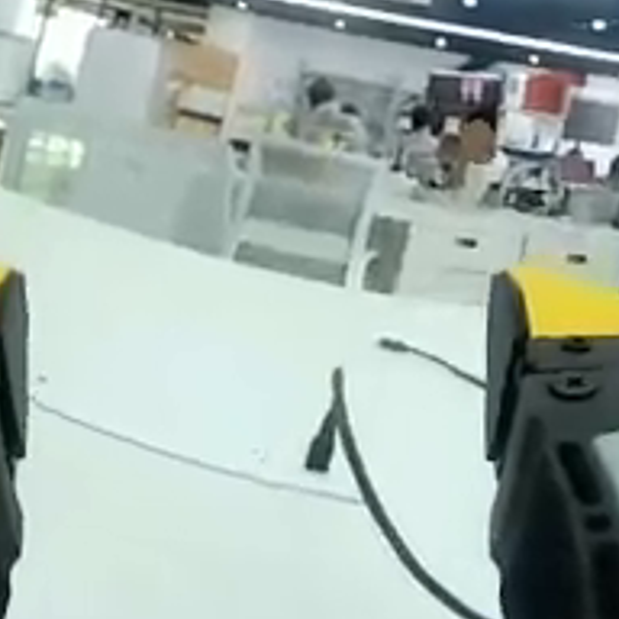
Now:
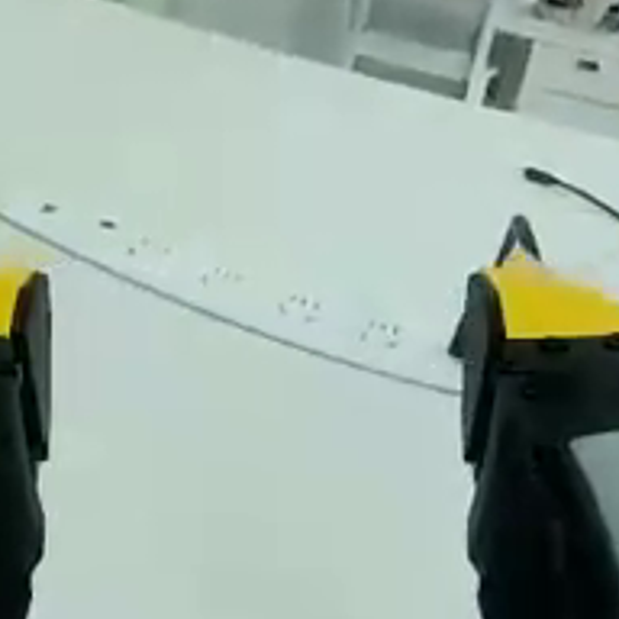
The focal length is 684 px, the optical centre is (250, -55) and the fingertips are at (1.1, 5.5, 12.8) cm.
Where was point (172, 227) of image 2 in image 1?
[72, 375]
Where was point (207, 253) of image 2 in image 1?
[115, 398]
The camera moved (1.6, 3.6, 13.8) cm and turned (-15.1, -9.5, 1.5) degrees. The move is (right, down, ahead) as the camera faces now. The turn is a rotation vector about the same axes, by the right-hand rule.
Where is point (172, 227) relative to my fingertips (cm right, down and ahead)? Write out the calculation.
Match in image 1: (72, 375)
Lens distortion: too large to triangulate
Depth ≈ 36.4 cm
Right of the camera ≈ -4.4 cm
Down from the camera ≈ 16.0 cm
From the fingertips = (right, down, depth) − fingertips = (-4.4, 16.0, 36.4) − (1.1, 5.5, 12.8) = (-5.5, 10.5, 23.6) cm
Would the fingertips close on that exact spot? no
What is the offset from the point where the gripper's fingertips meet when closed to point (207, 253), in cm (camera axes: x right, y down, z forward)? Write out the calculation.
Match in image 1: (115, 398)
Lens distortion: too large to triangulate
Depth ≈ 34.4 cm
Right of the camera ≈ -2.3 cm
Down from the camera ≈ 16.7 cm
From the fingertips = (right, down, depth) − fingertips = (-2.3, 16.7, 34.4) − (1.1, 5.5, 12.8) = (-3.4, 11.2, 21.6) cm
Would the fingertips close on that exact spot? no
